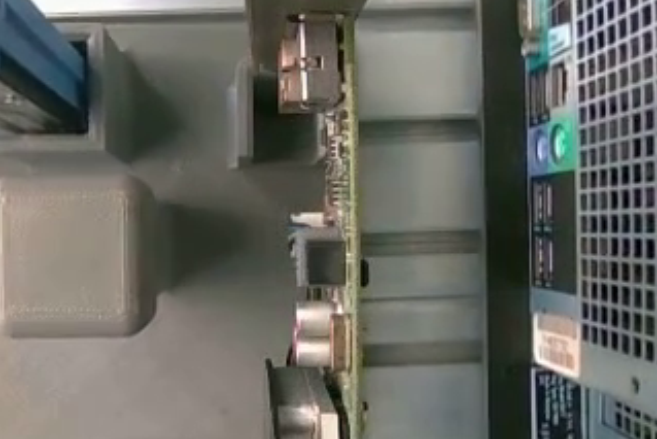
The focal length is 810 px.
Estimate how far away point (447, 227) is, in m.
0.291
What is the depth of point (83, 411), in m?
0.285
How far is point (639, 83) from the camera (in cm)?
19.9
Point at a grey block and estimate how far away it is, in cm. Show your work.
Position in the image: (73, 242)
Edge pixels: (72, 172), (77, 334)
Size in pixels = √((77 − 72)² + (334 − 172)²) = 162 px
Actual size ≈ 2.9 cm
Distance from the camera = focal length × actual size / size in pixels = 810 × 2.9 / 162 = 14.5 cm
